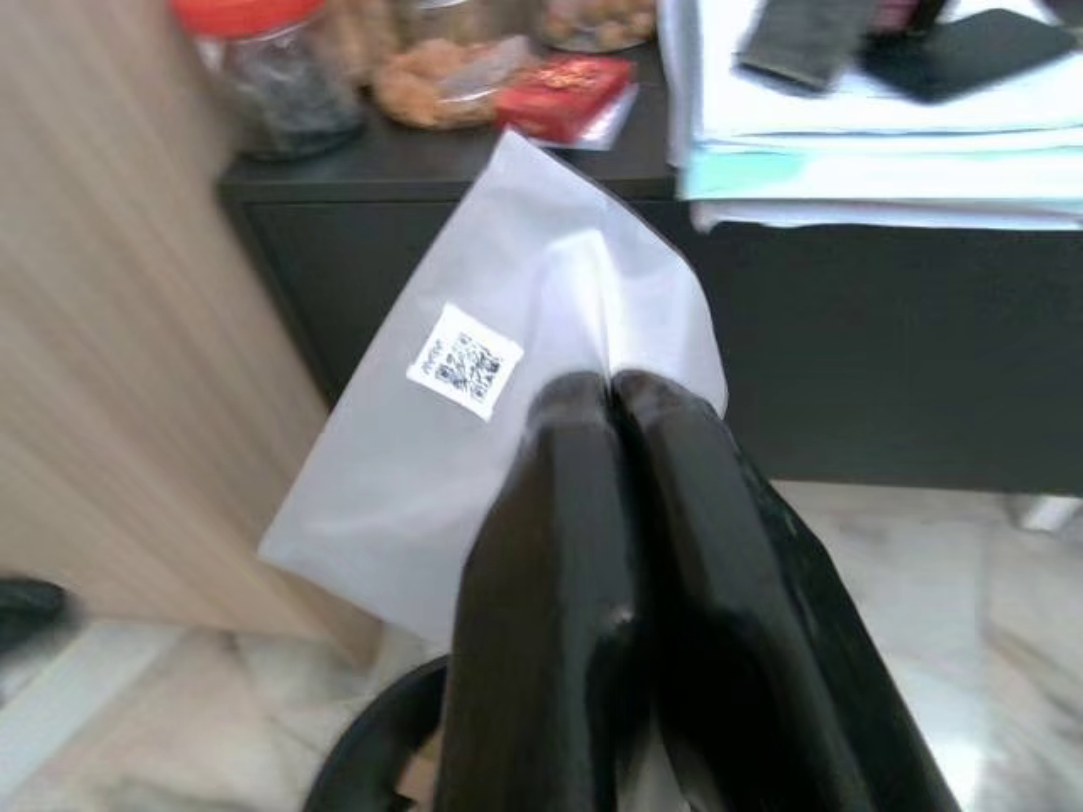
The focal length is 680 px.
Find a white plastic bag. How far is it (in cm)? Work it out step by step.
Position in the image: (493, 423)
Edge pixels: (388, 622), (644, 225)
Apparent size = sqrt((644 - 388)**2 + (622 - 225)**2) = 472 px
Physical size ~ 8.3 cm
Depth = focal length * physical size / apparent size = 680 * 8.3 / 472 = 12.0 cm
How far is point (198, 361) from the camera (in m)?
0.511
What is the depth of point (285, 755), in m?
0.786
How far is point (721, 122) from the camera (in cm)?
38.5
